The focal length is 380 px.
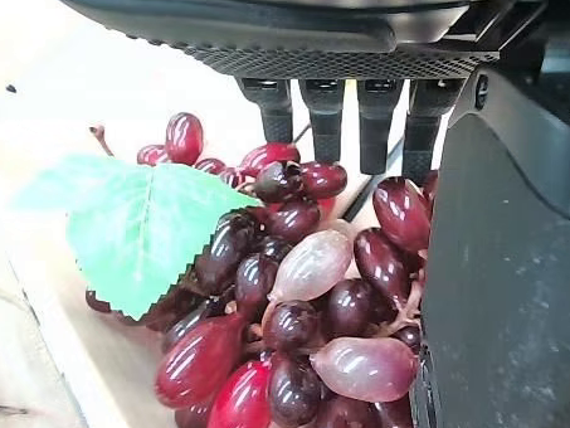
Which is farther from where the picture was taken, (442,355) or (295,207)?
(295,207)

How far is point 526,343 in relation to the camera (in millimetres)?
53

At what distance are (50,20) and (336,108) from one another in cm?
28.4

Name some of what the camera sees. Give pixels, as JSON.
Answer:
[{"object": "green leaf", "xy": [137, 224]}]

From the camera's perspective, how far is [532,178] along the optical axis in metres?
0.048

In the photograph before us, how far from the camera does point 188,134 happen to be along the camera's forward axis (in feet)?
0.732

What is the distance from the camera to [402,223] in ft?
0.433

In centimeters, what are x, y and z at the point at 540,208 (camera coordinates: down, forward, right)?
(-0.1, 4.7, 3.5)

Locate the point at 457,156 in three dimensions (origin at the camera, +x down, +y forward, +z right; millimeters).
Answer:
(-10, 65, 31)

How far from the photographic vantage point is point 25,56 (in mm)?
311

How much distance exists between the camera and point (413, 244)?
0.131 meters

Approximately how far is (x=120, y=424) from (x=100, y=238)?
0.066m

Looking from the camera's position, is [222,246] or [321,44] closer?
[321,44]

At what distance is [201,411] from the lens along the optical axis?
0.147 meters

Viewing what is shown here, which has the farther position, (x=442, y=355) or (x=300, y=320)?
(x=300, y=320)

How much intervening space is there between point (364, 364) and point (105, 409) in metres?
0.101

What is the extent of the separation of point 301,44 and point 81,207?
0.409ft

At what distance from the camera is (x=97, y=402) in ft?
0.520
